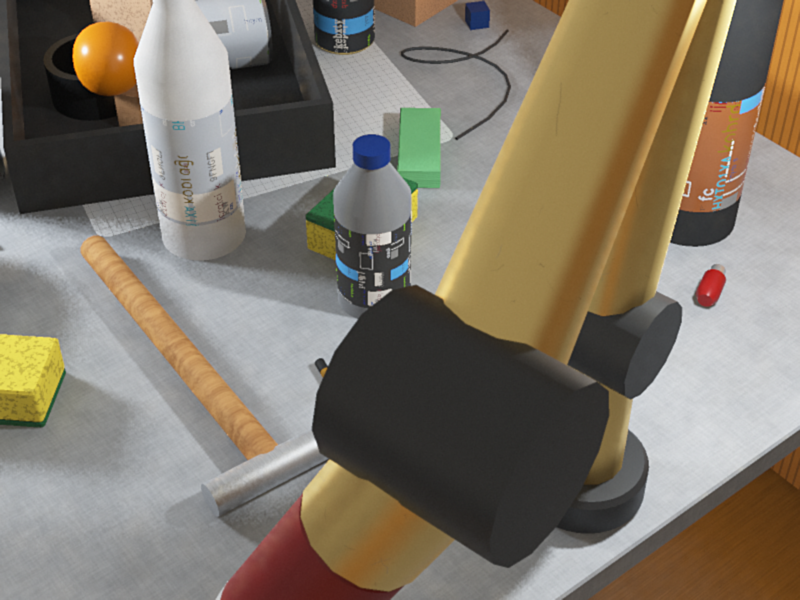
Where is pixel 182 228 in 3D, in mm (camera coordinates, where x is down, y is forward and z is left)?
(-63, 1161, 190)

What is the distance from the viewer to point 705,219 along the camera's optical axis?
1176mm

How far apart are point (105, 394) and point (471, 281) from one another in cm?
65.6

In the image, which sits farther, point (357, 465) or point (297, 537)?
point (297, 537)

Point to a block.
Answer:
(477, 15)

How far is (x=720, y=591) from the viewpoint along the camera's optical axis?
1.653m

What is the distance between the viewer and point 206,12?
1.355m

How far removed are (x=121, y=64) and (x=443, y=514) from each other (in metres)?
0.909

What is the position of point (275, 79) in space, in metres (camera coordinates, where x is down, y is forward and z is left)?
(-0.231, 1.394, 0.131)

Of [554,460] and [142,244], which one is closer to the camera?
[554,460]

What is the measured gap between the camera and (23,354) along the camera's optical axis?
1041 mm

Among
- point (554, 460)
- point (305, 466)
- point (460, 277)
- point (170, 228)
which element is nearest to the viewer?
point (554, 460)

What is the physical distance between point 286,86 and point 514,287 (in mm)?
960

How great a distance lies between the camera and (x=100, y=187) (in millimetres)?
1235

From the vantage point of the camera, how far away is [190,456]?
1.015 meters

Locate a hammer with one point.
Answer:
[208, 390]

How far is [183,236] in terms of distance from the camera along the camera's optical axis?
1.168 metres

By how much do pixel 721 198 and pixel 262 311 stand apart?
412 millimetres

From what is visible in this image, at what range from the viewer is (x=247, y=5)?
1.364m
